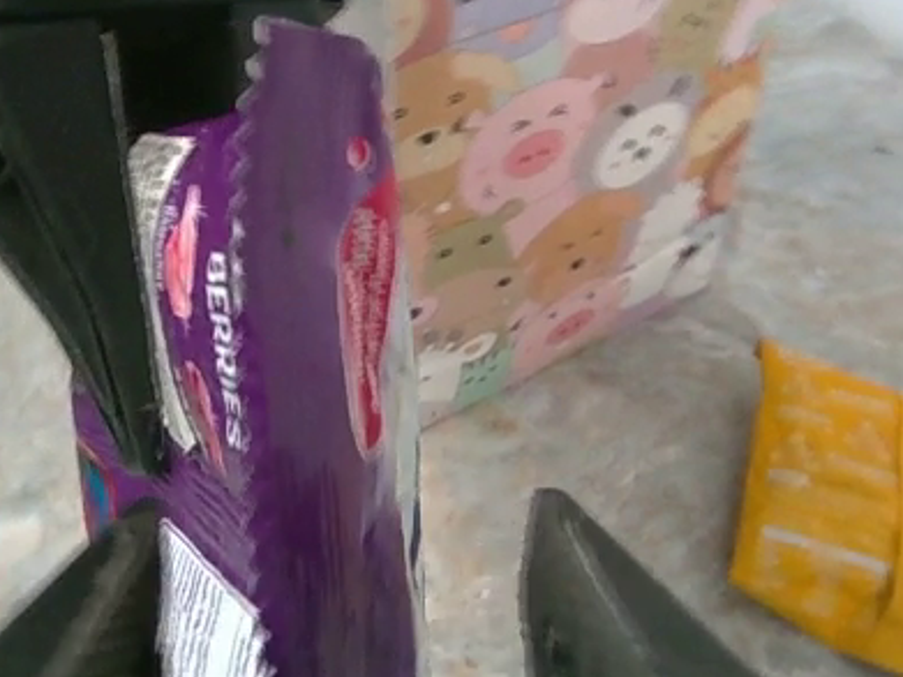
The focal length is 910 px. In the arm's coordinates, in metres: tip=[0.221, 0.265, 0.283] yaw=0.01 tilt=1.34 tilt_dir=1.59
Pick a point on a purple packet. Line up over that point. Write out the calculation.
Purple packet: at (266, 204)
Spot straight below the gripper: below the image
Offset right in the image ≈ -0.006 m
Offset up in the image ≈ 0.010 m
Image right, in the arm's axes = (cos(yaw), sin(yaw)) = (cos(0.01), sin(0.01)) = (1.000, 0.010)
Image up, in the arm's axes = (-sin(yaw), cos(yaw)) = (-0.010, 1.000)
Move = offset right × image right + offset up × image up = -0.006 × (1.000, 0.010) + 0.010 × (-0.010, 1.000) = (-0.006, 0.010) m
New position = tip + move = (0.221, 0.265) + (-0.006, 0.010) = (0.215, 0.275) m
Distance to move = √((-0.006)² + 0.010²) = 0.012 m
Lined up before moving (within 0.02 m)? 0.012 < 0.02, so yes
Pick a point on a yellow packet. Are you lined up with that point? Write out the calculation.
Yellow packet: at (899, 532)
Spot straight below the gripper: below the image
Offset right in the image ≈ 0.212 m
Offset up in the image ≈ 0.149 m
Image right, in the arm's axes = (cos(yaw), sin(yaw)) = (cos(0.01), sin(0.01)) = (1.000, 0.010)
Image up, in the arm's axes = (-sin(yaw), cos(yaw)) = (-0.010, 1.000)
Move = offset right × image right + offset up × image up = 0.212 × (1.000, 0.010) + 0.149 × (-0.010, 1.000) = (0.211, 0.151) m
New position = tip + move = (0.221, 0.265) + (0.211, 0.151) = (0.432, 0.416) m
Distance to move = √(0.211² + 0.151²) = 0.259 m
Lined up (within 0.02 m)? 0.259 ≥ 0.02, so no
